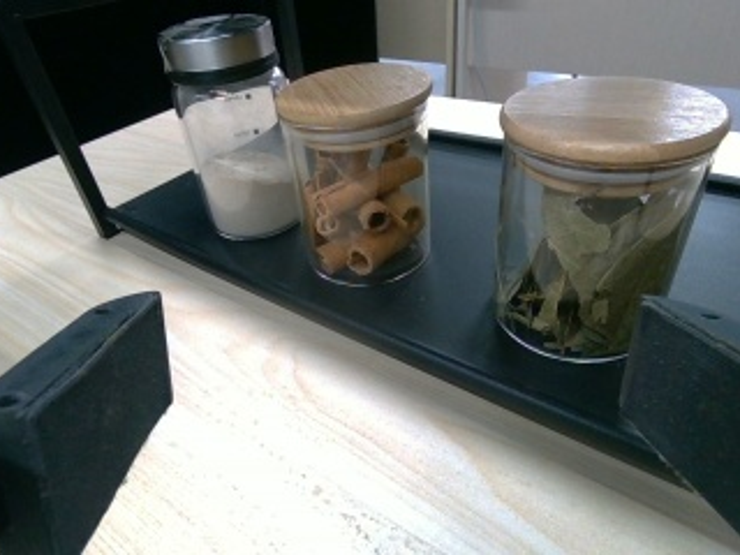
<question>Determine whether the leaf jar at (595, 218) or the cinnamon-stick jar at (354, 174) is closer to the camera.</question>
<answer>The leaf jar, I think.</answer>
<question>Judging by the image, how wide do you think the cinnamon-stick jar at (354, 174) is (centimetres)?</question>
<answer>Somewhere near 5.6 centimetres.</answer>
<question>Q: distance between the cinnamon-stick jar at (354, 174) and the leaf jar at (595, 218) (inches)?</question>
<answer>About 3.6 inches.</answer>
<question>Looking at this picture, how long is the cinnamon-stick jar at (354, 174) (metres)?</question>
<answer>Maybe 0.097 metres.</answer>
